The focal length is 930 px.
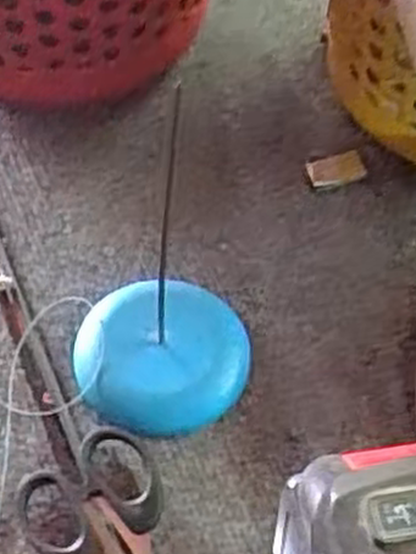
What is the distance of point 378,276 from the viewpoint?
50.2 centimetres

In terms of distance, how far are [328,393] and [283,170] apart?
152mm

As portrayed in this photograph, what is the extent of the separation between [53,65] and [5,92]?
0.152ft

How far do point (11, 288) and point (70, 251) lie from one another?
38mm

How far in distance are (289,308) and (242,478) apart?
101 mm

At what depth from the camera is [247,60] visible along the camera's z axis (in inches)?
23.88

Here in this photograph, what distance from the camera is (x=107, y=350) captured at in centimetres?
45.5

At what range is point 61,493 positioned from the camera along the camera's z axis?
1.387 ft

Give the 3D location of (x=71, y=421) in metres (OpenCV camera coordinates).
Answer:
(-0.066, 0.070, 0.444)

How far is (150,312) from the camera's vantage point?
46.4cm

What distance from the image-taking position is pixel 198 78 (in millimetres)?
590

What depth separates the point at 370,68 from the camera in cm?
50.3

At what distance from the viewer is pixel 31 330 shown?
1.558 ft

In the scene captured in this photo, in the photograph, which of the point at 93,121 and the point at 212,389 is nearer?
the point at 212,389

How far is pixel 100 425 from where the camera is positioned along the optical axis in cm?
43.7

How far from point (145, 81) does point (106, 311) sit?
0.165 m

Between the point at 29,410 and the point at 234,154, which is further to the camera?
the point at 234,154

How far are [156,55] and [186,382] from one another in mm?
214

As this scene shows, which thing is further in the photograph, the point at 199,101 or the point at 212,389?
the point at 199,101

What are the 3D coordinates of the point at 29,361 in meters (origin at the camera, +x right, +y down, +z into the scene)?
(-0.091, 0.043, 0.466)

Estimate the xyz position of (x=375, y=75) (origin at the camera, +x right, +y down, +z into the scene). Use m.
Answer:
(0.087, -0.105, 0.502)
